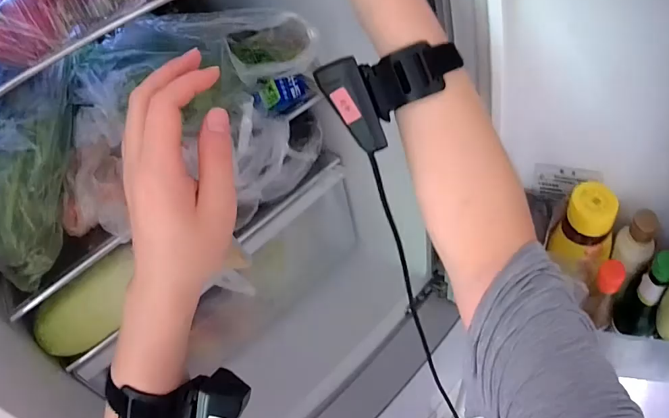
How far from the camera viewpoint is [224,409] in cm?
24.6

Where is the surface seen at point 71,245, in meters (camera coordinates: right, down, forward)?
(-0.263, 0.046, 0.360)

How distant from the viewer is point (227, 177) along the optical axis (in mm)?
232

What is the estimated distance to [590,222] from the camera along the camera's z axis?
0.34 meters

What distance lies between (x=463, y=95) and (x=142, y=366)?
0.27 metres

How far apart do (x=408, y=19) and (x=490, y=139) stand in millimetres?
95

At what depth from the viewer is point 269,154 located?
0.40 m

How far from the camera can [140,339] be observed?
0.739ft

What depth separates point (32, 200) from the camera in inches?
11.09

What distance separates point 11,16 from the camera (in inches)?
7.96

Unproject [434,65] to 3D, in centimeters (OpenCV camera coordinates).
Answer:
(6.5, -8.8, 24.7)

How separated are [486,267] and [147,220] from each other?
0.692 ft

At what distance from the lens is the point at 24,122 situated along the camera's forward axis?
28.4 centimetres

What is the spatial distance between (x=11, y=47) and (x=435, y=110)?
312 millimetres

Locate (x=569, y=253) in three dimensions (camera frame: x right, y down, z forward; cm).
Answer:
(24.1, 5.3, 37.7)

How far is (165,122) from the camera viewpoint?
20.1 cm
